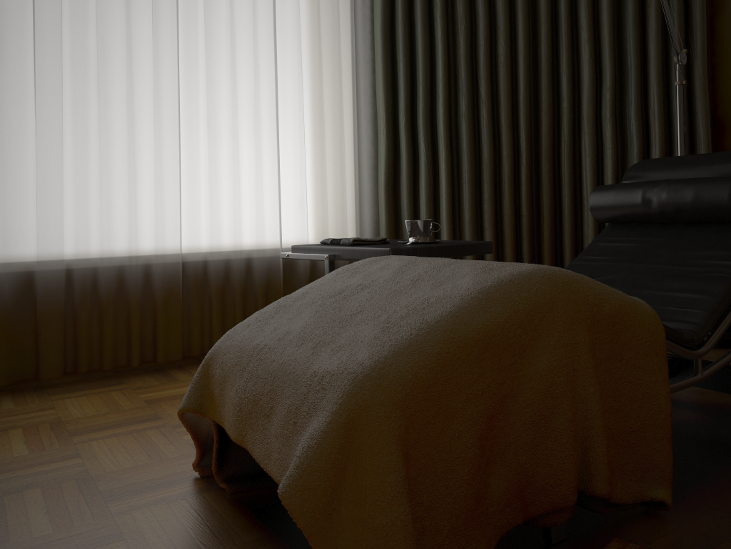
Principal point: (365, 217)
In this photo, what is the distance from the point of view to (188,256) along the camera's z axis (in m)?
2.69

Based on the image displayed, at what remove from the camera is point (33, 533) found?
1.26 meters

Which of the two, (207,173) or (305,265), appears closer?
(207,173)

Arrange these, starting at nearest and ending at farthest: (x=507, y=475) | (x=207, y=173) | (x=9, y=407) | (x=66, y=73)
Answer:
1. (x=507, y=475)
2. (x=9, y=407)
3. (x=66, y=73)
4. (x=207, y=173)

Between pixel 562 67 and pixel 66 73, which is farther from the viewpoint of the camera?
pixel 562 67

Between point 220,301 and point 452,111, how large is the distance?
1.42m

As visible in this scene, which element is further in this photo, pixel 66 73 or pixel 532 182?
pixel 532 182

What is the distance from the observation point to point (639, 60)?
9.39 ft

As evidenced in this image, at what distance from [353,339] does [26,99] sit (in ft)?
6.21

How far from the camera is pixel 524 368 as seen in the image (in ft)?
3.70

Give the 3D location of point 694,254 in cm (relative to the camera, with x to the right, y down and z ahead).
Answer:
(94, 11, 179)

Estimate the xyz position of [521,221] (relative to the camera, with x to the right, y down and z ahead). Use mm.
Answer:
(743, 17, 3003)

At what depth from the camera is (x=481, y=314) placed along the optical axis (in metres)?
1.09

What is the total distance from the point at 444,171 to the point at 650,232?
1157 mm

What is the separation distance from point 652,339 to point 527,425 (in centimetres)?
40

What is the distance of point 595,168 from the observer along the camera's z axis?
2939 millimetres

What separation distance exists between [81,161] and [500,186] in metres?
1.84

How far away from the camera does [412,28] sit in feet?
10.3

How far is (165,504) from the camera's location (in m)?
1.37

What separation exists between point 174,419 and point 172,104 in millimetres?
1308

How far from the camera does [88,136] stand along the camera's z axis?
2467 mm

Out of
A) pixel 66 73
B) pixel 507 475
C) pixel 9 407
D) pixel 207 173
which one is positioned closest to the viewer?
pixel 507 475

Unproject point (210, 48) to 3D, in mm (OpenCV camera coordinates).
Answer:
(-670, -730, 2720)
